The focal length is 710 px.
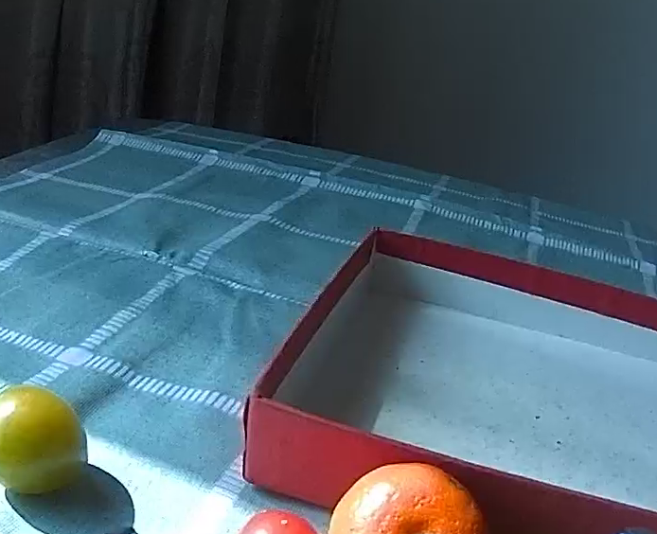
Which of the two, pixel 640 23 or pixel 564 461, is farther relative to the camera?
pixel 640 23

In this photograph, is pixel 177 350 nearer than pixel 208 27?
Yes

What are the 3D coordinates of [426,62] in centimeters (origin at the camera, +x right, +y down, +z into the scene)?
(18.1, -39.6, 130.5)

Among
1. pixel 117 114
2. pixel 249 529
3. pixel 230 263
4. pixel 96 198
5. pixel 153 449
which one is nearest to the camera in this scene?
pixel 249 529

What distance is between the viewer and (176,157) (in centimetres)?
59.3

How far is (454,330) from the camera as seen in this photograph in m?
0.352

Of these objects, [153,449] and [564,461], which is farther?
[564,461]

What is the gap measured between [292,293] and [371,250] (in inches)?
1.87

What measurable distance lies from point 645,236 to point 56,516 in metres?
0.581

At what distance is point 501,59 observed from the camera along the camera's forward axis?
4.059ft

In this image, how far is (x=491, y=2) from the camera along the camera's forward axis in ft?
3.991

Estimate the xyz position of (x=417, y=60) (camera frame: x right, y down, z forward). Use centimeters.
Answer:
(16.4, -40.2, 131.5)

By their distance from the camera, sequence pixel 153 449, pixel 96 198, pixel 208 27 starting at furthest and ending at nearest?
1. pixel 208 27
2. pixel 96 198
3. pixel 153 449

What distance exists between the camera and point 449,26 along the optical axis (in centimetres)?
126.7

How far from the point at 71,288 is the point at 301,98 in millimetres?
1120

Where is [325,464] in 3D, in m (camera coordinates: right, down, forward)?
(-0.001, 0.061, 0.212)

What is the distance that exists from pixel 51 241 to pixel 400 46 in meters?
1.062

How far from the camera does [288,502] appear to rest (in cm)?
22.2

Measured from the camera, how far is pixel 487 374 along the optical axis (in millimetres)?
316

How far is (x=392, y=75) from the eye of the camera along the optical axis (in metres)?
1.344

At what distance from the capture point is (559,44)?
1.180m

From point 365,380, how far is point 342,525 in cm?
12.1

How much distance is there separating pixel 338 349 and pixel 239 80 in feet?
3.259
